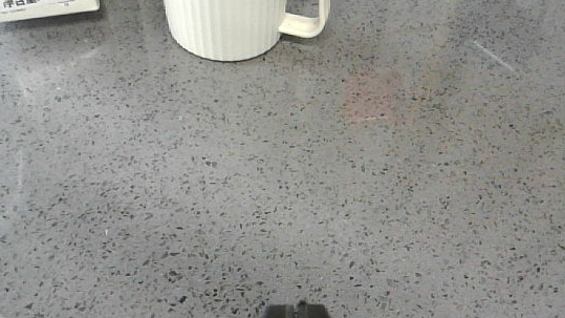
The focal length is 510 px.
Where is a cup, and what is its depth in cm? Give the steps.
Position in the image: (223, 19)
Edge pixels: (168, 19), (326, 19)
Span in pixels = 326 - 168 = 158 px
Real span ≈ 9.7 cm
Distance = focal length · real span / span in pixels = 510 · 9.7 / 158 = 31.3 cm
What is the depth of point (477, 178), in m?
0.29
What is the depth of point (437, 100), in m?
0.32
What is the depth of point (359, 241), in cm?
25.8
